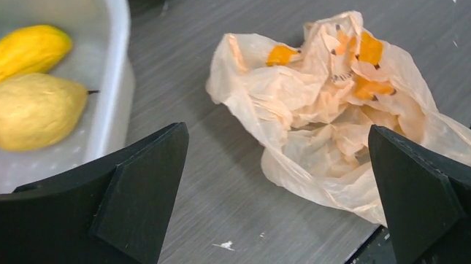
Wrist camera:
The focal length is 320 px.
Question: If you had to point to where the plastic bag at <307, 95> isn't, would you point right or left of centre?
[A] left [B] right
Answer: [A] left

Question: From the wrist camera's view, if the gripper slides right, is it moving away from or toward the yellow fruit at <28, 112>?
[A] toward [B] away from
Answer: [B] away from

